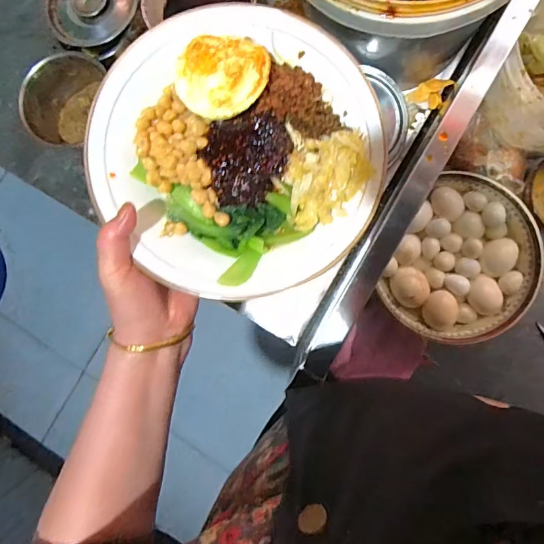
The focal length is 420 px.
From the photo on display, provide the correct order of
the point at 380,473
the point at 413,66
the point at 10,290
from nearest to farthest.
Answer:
the point at 380,473, the point at 413,66, the point at 10,290

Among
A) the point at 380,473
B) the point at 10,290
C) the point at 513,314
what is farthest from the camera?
the point at 10,290

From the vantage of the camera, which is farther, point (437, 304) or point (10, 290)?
point (10, 290)

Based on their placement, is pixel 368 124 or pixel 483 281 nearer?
pixel 368 124

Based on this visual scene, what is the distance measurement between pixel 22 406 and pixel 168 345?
1.365 meters

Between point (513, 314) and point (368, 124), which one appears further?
point (513, 314)

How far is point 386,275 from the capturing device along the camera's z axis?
0.545m

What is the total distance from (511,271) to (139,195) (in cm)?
45.1

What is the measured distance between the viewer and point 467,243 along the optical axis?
52.3 centimetres

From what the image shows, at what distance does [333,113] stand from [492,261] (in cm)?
32.4

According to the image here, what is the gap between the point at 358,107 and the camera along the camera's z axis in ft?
1.033

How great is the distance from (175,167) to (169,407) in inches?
7.57

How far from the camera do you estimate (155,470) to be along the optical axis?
359 mm

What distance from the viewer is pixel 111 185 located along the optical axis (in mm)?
321

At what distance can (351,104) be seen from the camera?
1.044 feet

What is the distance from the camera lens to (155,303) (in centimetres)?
32.4

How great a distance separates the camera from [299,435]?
0.912 ft

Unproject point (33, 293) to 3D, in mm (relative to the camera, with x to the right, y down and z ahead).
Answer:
(-813, 60, 1504)

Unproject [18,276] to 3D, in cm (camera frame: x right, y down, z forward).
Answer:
(-83.8, 0.4, 145.7)

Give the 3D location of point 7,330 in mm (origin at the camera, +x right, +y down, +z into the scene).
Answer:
(-870, 181, 1471)

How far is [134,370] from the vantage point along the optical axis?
331 mm

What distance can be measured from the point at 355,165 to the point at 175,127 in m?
0.146

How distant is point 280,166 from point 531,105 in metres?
0.301
